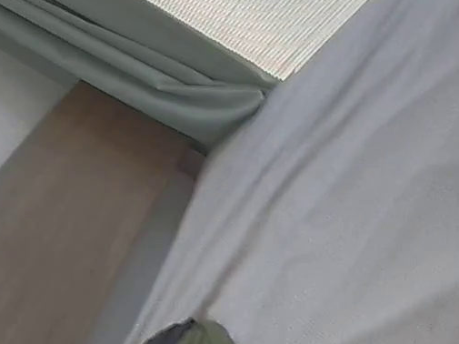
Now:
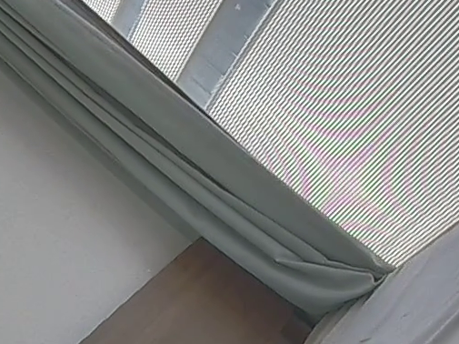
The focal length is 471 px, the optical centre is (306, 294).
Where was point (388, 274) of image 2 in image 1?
[276, 86]
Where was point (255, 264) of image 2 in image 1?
[138, 97]
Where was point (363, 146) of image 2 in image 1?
out of view
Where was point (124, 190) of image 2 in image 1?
out of view
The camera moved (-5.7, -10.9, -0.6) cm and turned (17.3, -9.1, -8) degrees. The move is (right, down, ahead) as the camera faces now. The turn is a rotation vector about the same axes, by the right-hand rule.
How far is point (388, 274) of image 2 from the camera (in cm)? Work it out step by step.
Match in image 1: (276, 86)
Lens distortion: too large to triangulate
Depth ~ 133.6 cm
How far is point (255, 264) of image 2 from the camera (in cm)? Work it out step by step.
Match in image 1: (138, 97)
Lens distortion: too large to triangulate
Depth ~ 138.5 cm
